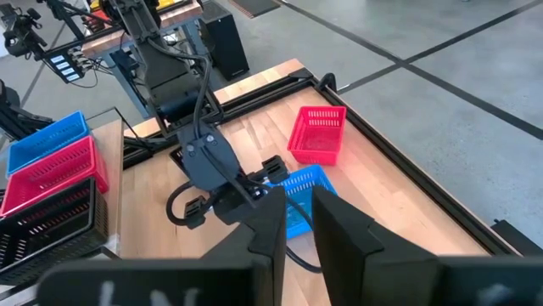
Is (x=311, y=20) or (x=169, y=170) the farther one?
(x=311, y=20)

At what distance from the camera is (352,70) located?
2222 mm

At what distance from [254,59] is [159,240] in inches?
94.62

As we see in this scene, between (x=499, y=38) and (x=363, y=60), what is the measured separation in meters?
1.007

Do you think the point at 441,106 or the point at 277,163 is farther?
the point at 441,106

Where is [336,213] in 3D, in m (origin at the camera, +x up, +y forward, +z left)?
(-0.018, 0.079, -0.018)

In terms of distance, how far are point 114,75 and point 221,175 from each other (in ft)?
7.261

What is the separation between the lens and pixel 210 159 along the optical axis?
13.10 inches

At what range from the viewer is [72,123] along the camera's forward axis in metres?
0.613

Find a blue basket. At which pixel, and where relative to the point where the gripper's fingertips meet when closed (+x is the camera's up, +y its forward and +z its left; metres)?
(302, 195), offset (-0.071, 0.446, -0.050)

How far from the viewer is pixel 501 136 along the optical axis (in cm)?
149.8

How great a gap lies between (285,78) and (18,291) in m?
0.759

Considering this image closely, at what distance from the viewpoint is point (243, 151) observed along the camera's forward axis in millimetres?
711

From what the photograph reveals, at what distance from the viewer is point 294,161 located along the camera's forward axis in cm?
64.9

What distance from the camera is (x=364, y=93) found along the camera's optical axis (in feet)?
6.563

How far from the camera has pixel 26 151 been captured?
0.589 meters

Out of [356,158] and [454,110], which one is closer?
[356,158]

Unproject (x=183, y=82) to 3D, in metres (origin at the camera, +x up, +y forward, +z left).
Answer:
(0.088, 0.353, 0.114)
